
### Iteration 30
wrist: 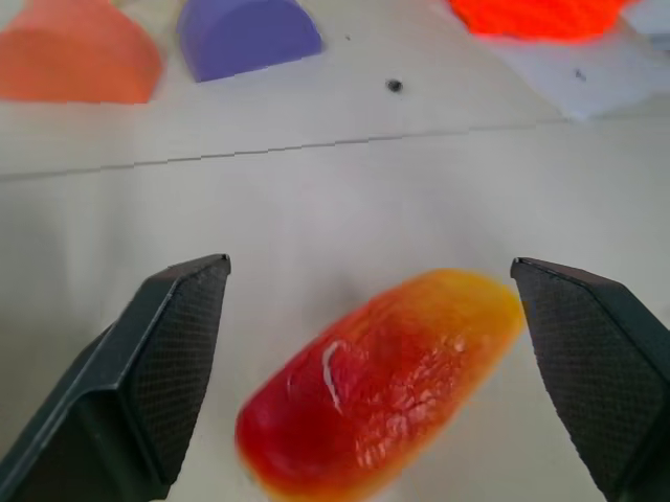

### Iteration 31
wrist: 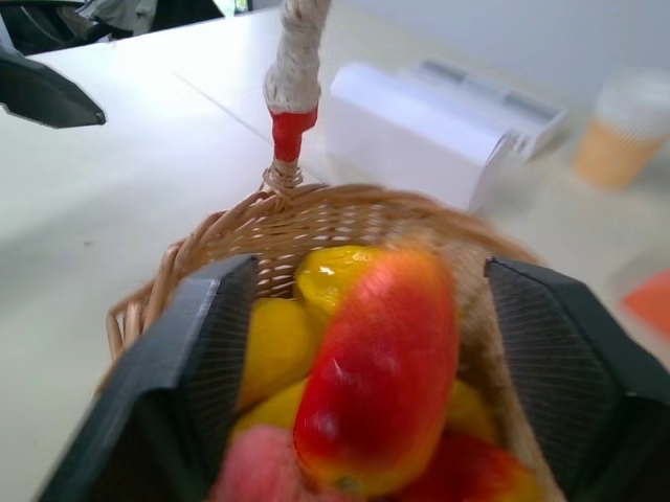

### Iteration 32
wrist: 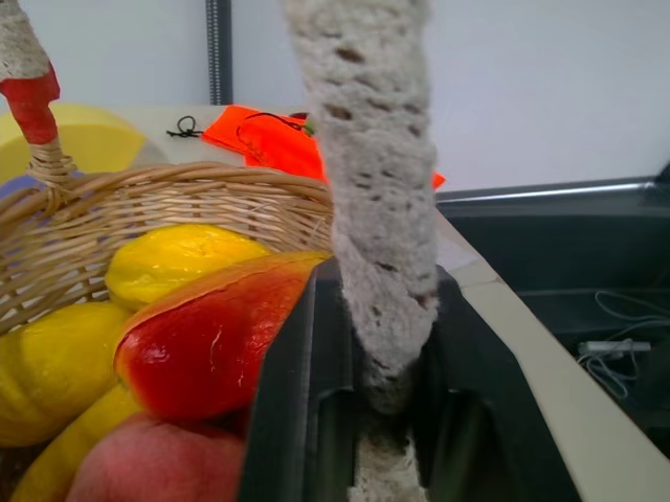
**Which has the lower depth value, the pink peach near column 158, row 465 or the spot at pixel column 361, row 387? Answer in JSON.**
{"answer": "spot at pixel column 361, row 387"}

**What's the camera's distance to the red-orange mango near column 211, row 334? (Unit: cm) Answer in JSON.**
{"answer_cm": 12.9}

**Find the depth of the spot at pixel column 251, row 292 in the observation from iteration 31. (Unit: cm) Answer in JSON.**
{"answer_cm": 10.0}

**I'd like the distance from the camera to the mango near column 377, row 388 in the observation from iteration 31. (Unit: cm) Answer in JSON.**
{"answer_cm": 12.4}

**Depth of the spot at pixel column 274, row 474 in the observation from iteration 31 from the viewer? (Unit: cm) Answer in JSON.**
{"answer_cm": 14.0}

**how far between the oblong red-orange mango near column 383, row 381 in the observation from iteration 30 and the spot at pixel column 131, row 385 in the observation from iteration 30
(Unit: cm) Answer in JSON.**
{"answer_cm": 8.3}

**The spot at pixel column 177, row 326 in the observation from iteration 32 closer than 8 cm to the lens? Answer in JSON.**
{"answer": false}

